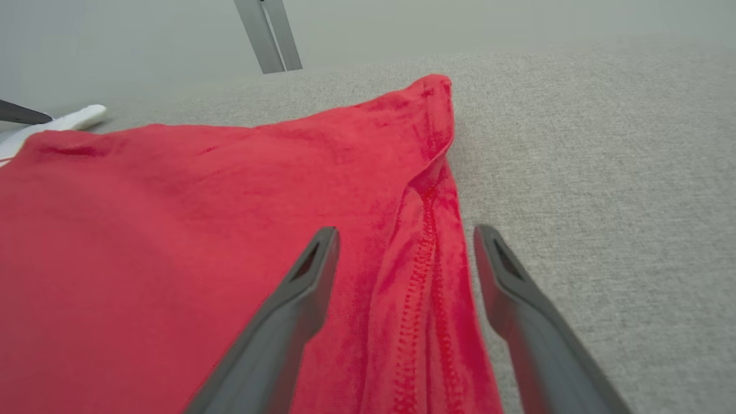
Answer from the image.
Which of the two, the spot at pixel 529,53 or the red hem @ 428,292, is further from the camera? The more distant is the spot at pixel 529,53.
